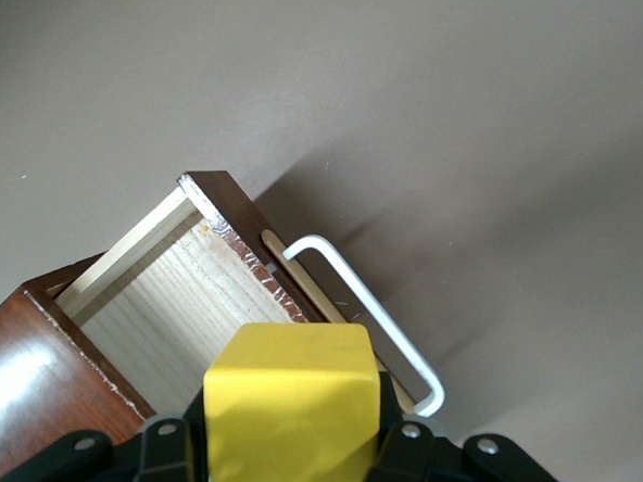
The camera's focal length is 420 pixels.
Query: How far away does pixel x=430, y=333 sit from the point where this was shot in m? No need to be exact.
Result: 0.46 metres.
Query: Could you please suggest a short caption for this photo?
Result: Yellow block above an open drawer
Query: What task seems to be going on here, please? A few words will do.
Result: Putting a block in a drawer
Query: I'd like to know which is nearer the camera: the drawer located at x=188, y=306 or the yellow block located at x=290, y=415.
Result: The yellow block.
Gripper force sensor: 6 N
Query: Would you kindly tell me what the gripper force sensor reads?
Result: The gripper force sensor reads 6 N.
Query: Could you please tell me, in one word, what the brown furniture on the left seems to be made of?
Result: Wood
